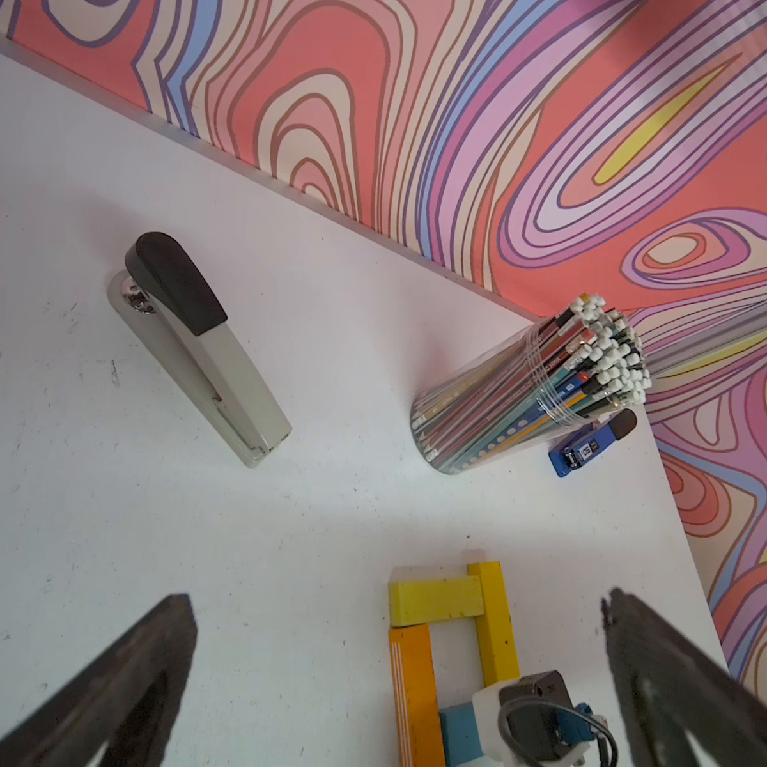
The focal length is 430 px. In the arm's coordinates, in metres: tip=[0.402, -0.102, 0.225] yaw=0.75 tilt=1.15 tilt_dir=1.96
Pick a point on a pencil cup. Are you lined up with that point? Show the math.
Pencil cup: at (523, 397)
Where the gripper would land, going straight down: (164, 644)
Error right in the image ≈ 0.175 m
Error up in the image ≈ 0.147 m
Image right, in the arm's axes = (cos(yaw), sin(yaw)) = (cos(0.75), sin(0.75)) = (0.732, 0.682)
Image up, in the arm's axes = (-sin(yaw), cos(yaw)) = (-0.682, 0.732)
Move = error right * image right + error up * image up = 0.175 * (0.732, 0.682) + 0.147 * (-0.682, 0.732) = (0.028, 0.227) m
Goal = tip + move = (0.402, -0.102) + (0.028, 0.227) = (0.430, 0.125) m
Length of the move = sqrt(0.028^2 + 0.227^2) = 0.229 m
Lined up (within 0.02 m)? 0.229 >= 0.02, so no
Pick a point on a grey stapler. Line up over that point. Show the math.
Grey stapler: at (200, 346)
Where the gripper would land, going straight down: (164, 644)
Error right in the image ≈ -0.030 m (measured in the arm's xy plane; from this camera angle, the point appears right of the landing spot)
Error up in the image ≈ 0.145 m
Image right, in the arm's axes = (cos(yaw), sin(yaw)) = (cos(0.75), sin(0.75)) = (0.732, 0.682)
Image up, in the arm's axes = (-sin(yaw), cos(yaw)) = (-0.682, 0.732)
Move = error right * image right + error up * image up = -0.030 * (0.732, 0.682) + 0.145 * (-0.682, 0.732) = (-0.121, 0.086) m
Goal = tip + move = (0.402, -0.102) + (-0.121, 0.086) = (0.281, -0.016) m
Length of the move = sqrt((-0.121)^2 + 0.086^2) = 0.148 m
Lined up already (within 0.02 m)? 0.148 >= 0.02, so no
